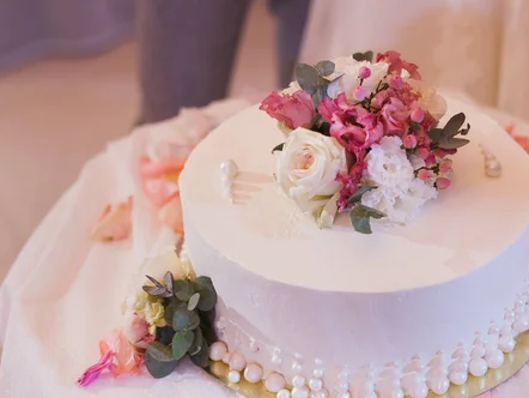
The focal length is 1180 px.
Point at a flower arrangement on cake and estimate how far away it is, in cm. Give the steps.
Pixel: (363, 139)
Endpoints: (260, 108), (466, 144)
Span in the image = √((466 − 260)² + (144 − 108)²) = 209 px
Real span ≈ 17.1 cm
Distance from the camera = focal length × real span / span in the image = 1180 × 17.1 / 209 = 96.5 cm
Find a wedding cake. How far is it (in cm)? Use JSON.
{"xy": [363, 239], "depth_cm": 97.0}
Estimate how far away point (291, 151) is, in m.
0.949
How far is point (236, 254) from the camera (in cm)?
95.7
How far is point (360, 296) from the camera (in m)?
0.921
